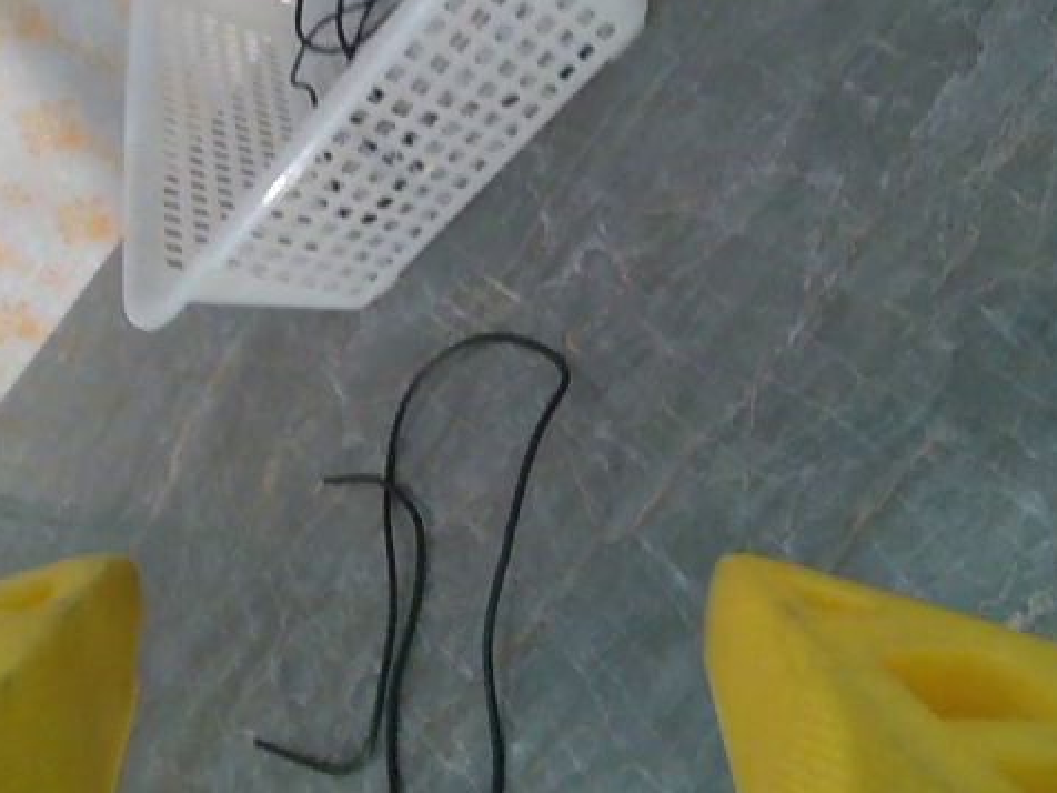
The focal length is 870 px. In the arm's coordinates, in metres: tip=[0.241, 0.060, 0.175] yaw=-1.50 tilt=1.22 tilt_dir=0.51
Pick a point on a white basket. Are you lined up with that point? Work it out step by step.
White basket: at (272, 201)
Spot straight below the gripper: (1005, 699)
Offset right in the image ≈ -0.144 m
Offset up in the image ≈ 0.162 m
Image right, in the arm's axes = (cos(yaw), sin(yaw)) = (cos(-1.50), sin(-1.50)) = (0.071, -0.997)
Image up, in the arm's axes = (-sin(yaw), cos(yaw)) = (0.997, 0.071)
Move = offset right × image right + offset up × image up = -0.144 × (0.071, -0.997) + 0.162 × (0.997, 0.071) = (0.151, 0.155) m
Target = tip + move = (0.241, 0.060) + (0.151, 0.155) = (0.392, 0.215) m
Distance to move = √(0.151² + 0.155²) = 0.216 m
Lined up (within 0.02 m)? 0.216 ≥ 0.02, so no
